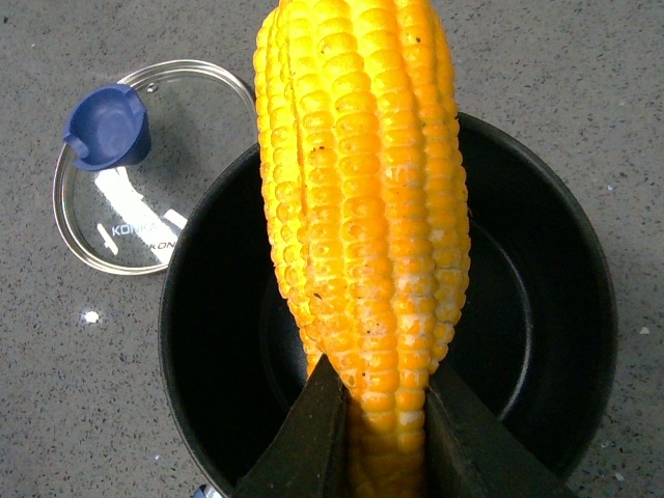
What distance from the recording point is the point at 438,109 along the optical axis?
8.4cm

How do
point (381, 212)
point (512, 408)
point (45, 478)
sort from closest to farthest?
point (381, 212) < point (512, 408) < point (45, 478)

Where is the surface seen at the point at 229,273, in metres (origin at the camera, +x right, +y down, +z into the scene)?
(-0.051, 0.009, 0.205)

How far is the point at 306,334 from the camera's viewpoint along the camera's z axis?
9.1 cm

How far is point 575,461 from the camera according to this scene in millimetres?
134

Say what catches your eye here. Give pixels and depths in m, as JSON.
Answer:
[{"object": "corn", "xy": [364, 208], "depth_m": 0.080}]

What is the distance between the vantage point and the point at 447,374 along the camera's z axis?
0.273ft

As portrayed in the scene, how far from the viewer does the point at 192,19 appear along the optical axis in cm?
32.9

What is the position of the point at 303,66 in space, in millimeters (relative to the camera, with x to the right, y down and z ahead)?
(-6, -39, 86)

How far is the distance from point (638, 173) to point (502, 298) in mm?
95

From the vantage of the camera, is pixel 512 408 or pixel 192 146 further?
pixel 192 146

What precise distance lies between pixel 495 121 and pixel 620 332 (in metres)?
0.13

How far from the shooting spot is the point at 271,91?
96 millimetres

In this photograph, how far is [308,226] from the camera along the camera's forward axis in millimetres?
84

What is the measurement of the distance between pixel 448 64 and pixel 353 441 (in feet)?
0.27

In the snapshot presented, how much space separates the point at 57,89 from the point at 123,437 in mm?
294

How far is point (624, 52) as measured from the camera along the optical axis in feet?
0.75

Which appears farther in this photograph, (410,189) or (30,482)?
(30,482)
